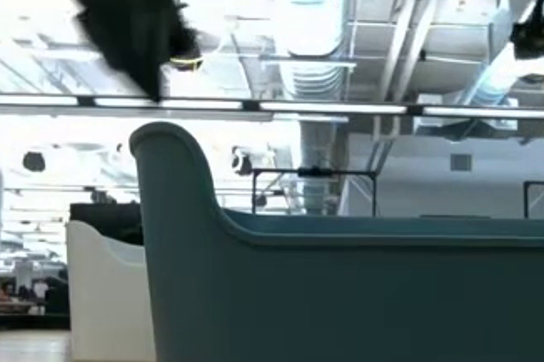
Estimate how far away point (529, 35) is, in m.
0.429
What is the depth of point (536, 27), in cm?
42.5
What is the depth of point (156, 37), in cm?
28.9
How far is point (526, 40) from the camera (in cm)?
43.1
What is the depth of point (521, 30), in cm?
43.1
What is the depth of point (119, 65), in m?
0.282
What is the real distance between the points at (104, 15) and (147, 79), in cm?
4.4
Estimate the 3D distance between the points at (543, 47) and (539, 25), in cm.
2.5
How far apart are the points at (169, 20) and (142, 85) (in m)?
0.059
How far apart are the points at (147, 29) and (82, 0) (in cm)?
5.6
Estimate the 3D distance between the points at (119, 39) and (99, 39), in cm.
6.1
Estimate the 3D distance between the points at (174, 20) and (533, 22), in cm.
27.4
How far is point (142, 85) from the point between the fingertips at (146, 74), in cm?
1.9
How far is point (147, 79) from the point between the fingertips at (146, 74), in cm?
2.0
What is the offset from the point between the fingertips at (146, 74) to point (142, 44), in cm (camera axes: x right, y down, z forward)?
0.5, -0.7, -1.9
